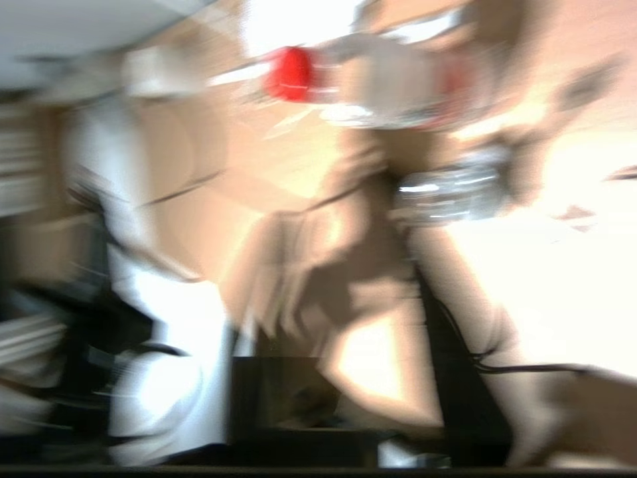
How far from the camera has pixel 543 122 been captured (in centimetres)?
33.5

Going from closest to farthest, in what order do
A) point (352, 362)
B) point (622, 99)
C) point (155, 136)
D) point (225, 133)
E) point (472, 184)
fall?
point (622, 99) → point (472, 184) → point (352, 362) → point (225, 133) → point (155, 136)

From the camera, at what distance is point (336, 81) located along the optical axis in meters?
0.283

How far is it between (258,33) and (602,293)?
476 millimetres

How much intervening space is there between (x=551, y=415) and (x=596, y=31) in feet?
0.998

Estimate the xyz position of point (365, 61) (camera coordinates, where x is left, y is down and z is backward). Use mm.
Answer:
(-31, -118, -285)

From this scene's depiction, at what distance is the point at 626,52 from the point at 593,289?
17.0 centimetres

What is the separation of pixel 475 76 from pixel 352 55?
0.134 meters

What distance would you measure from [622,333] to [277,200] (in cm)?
40.2

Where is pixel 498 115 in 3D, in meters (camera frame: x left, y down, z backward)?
(-0.150, -0.103, -0.360)

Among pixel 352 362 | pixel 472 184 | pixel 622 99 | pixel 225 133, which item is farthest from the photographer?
pixel 225 133

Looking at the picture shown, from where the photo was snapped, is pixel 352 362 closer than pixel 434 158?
No

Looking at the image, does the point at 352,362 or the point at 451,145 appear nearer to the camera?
the point at 451,145

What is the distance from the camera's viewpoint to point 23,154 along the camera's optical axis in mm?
1074

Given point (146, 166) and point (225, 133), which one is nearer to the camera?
point (225, 133)

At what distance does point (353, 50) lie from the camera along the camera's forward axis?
0.281m

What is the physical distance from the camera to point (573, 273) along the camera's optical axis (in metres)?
0.341

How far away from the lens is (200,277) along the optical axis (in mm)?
781

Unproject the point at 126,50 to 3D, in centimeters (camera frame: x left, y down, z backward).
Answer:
(38.4, -37.7, -85.1)

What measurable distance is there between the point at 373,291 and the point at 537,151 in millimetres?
219

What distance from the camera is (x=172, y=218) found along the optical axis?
82.6 centimetres

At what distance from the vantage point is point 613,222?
0.316m

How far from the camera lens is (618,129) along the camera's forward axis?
30.4cm
